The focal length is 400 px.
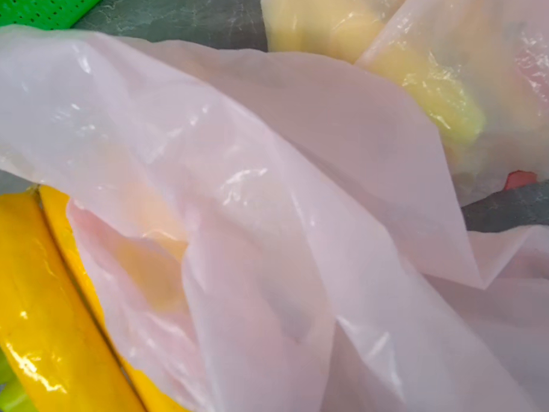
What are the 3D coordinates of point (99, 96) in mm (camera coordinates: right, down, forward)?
(-55, -32, 124)

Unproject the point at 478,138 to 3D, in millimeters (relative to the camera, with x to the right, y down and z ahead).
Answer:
(102, -32, 203)

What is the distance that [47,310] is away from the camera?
0.147 m

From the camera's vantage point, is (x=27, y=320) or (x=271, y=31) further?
(x=271, y=31)

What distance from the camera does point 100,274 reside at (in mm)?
132

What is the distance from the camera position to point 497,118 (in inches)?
7.74

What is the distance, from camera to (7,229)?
15.6 centimetres

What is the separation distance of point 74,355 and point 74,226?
0.145 ft

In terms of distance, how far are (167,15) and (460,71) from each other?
0.913ft

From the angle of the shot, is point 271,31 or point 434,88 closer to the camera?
point 434,88

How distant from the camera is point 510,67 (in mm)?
189

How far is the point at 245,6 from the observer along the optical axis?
359 mm

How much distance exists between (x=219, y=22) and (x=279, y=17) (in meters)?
0.119

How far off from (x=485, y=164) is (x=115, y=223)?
19.4 cm

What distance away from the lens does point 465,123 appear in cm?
20.0

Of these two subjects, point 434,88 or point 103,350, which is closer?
point 103,350

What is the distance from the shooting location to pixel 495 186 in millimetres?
252
